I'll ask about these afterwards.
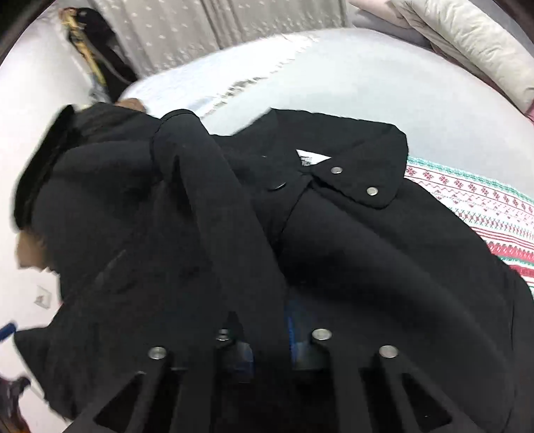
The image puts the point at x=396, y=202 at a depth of 21 cm.
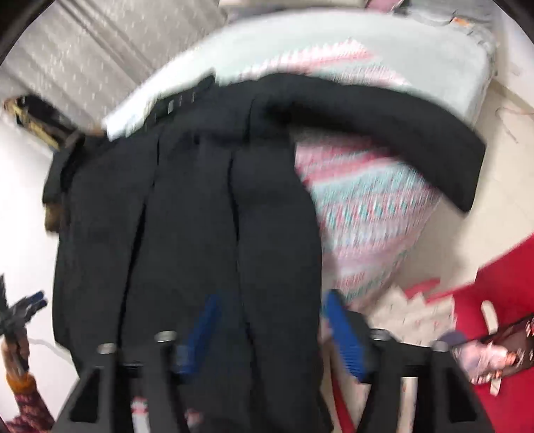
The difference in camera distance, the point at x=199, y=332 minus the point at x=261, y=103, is -19 cm.
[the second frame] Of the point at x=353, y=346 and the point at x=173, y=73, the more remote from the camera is the point at x=173, y=73.
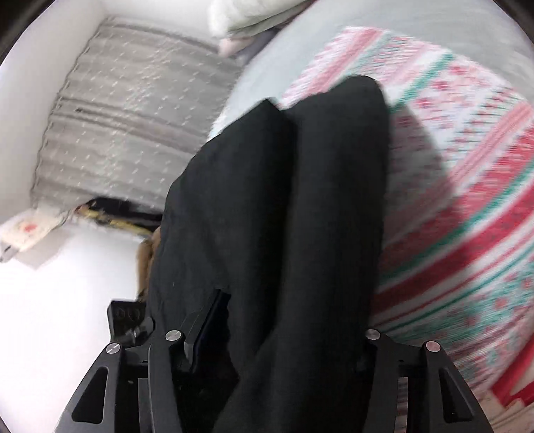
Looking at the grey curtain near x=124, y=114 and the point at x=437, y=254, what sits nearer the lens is the point at x=437, y=254.
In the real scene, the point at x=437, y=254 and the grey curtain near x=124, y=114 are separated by 278 cm, point to point.
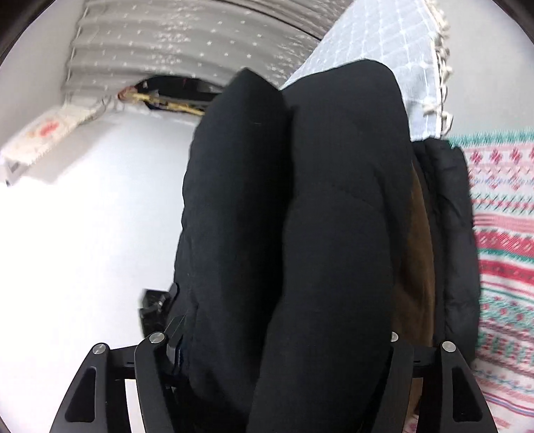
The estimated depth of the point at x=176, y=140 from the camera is 160 cm.
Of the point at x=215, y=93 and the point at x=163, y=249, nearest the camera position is the point at x=163, y=249.
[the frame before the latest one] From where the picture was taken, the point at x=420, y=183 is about 12 cm away.
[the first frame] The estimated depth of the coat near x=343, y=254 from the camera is 15 cm.
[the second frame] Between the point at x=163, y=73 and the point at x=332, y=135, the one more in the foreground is the point at x=332, y=135.
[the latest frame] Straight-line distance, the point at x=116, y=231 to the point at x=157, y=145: 80 cm.
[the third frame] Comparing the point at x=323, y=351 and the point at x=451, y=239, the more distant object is the point at x=451, y=239.
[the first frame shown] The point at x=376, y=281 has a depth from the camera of 14 cm.
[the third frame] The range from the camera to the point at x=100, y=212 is 195 cm.
